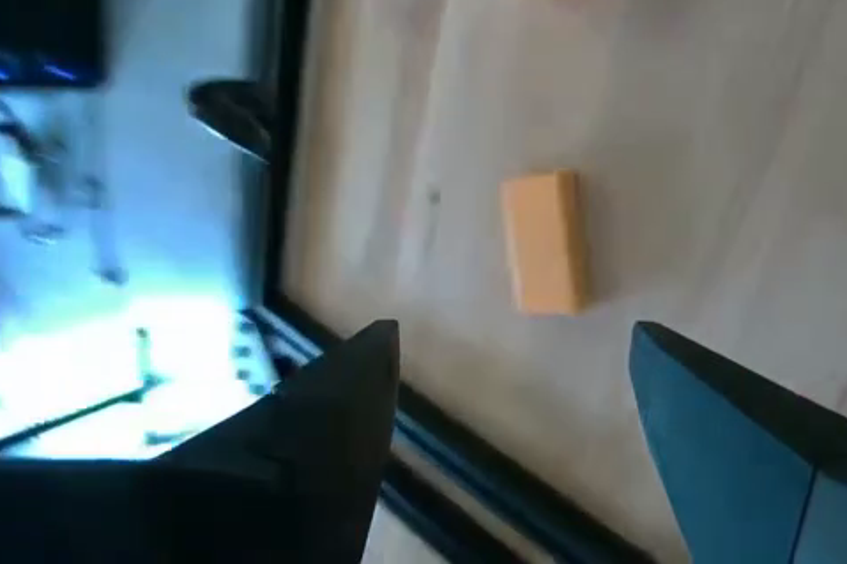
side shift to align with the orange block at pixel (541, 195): right: 1.8 cm
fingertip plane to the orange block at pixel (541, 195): 13.8 cm
